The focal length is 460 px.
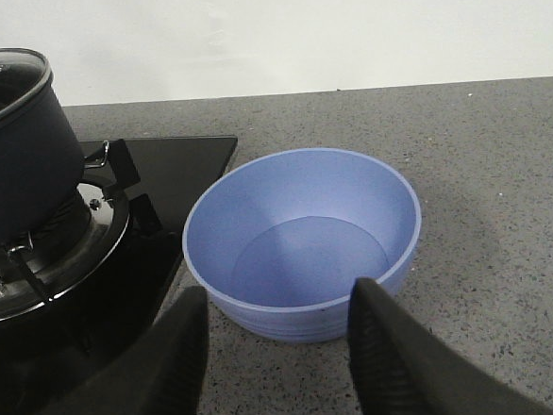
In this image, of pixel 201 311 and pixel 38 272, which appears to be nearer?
pixel 201 311

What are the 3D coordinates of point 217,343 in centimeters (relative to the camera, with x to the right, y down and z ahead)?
(-4.0, 9.2, 31.6)

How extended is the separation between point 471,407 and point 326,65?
0.532 m

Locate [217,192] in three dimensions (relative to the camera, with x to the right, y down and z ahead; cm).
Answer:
(-4.2, -1.1, 33.1)

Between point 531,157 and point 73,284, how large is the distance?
0.398 metres

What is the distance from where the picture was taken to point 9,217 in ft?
1.035

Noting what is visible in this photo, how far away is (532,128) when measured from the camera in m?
0.439

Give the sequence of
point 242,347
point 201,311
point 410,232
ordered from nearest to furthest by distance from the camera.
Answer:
point 201,311 → point 410,232 → point 242,347

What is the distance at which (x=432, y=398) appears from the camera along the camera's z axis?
6.6 cm

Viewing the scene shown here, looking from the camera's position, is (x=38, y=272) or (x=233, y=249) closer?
(x=233, y=249)

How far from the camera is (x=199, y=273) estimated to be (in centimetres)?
27.7

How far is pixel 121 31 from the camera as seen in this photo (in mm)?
568

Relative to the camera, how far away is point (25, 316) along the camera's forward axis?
1.158 ft

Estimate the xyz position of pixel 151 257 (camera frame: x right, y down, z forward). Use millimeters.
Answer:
(-103, 41, 386)

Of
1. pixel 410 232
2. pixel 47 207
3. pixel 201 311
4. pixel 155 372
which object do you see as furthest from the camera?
pixel 47 207

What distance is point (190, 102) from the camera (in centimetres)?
60.7

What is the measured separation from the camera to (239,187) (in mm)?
344

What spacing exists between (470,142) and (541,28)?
171mm

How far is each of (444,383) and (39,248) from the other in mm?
363

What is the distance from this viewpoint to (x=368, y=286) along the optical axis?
10.9 cm

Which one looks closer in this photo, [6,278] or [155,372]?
[155,372]

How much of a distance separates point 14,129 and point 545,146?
0.427 metres

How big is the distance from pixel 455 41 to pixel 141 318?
435mm
